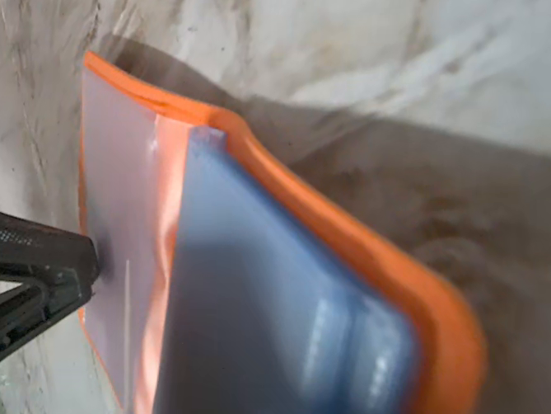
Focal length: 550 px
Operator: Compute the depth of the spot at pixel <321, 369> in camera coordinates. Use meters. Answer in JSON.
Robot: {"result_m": 0.085}
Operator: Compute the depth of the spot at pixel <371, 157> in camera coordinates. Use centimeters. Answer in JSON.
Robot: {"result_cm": 10.0}
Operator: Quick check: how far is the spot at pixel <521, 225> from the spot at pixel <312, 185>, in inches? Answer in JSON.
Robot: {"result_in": 1.4}
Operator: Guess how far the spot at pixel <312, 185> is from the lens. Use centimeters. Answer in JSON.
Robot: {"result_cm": 11.1}
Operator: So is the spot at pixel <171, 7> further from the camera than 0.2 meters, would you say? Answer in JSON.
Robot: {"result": false}
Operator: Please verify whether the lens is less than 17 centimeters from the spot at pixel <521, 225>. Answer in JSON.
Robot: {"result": true}
